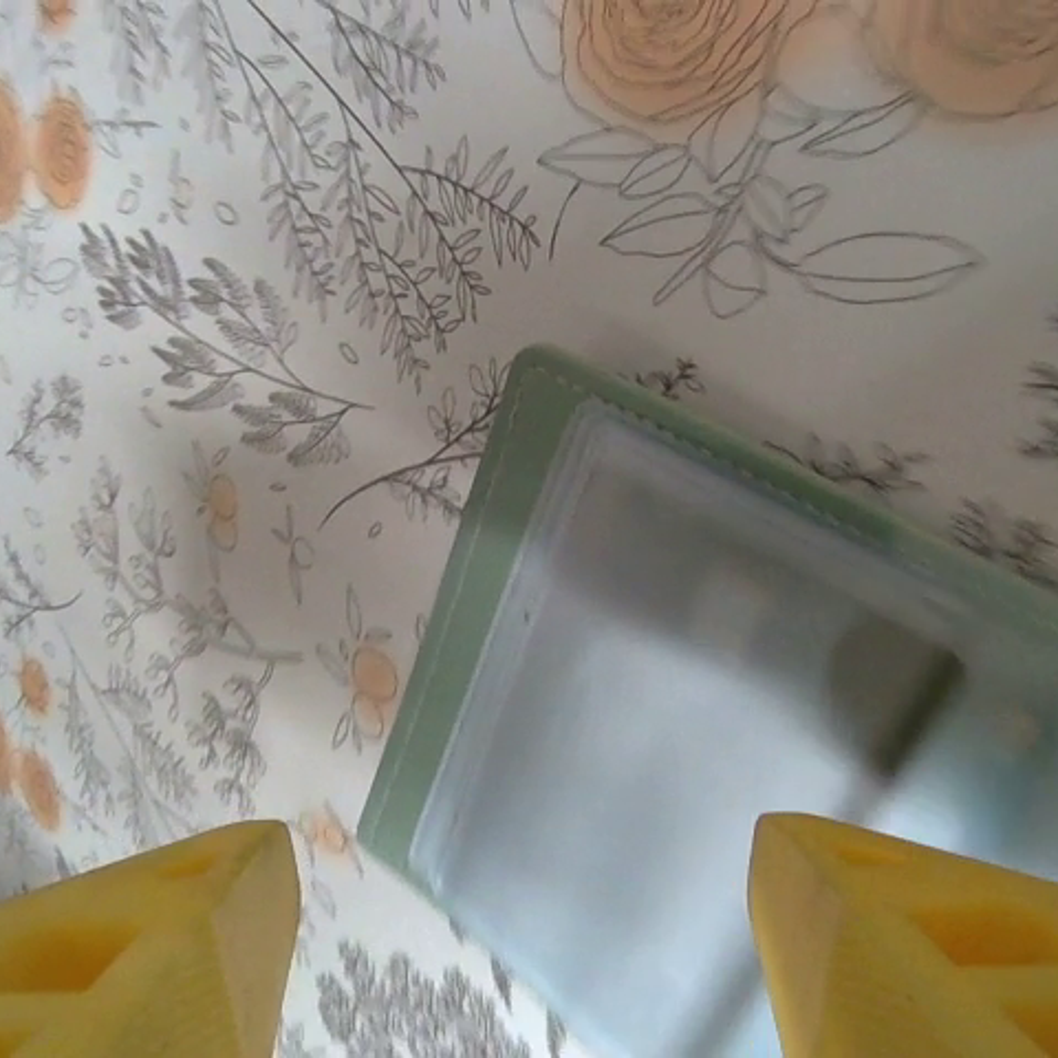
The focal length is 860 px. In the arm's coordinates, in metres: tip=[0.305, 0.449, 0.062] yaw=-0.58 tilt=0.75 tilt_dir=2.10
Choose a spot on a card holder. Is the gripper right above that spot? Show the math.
Card holder: pixel (774, 752)
Where the gripper would land: (680, 758)
Error right in the image ≈ 0.013 m
Error up in the image ≈ 0.004 m
Image right, in the arm's axes = (cos(yaw), sin(yaw)) = (cos(-0.58), sin(-0.58)) = (0.836, -0.548)
Image up, in the arm's axes = (-sin(yaw), cos(yaw)) = (0.548, 0.836)
Move = error right × image right + error up × image up = 0.013 × (0.836, -0.548) + 0.004 × (0.548, 0.836) = (0.013, -0.004) m
Target = tip + move = (0.305, 0.449) + (0.013, -0.004) = (0.318, 0.445) m
Distance to move = √(0.013² + (-0.004)²) = 0.014 m
Lined up (within 0.02 m)? 0.014 < 0.02, so yes
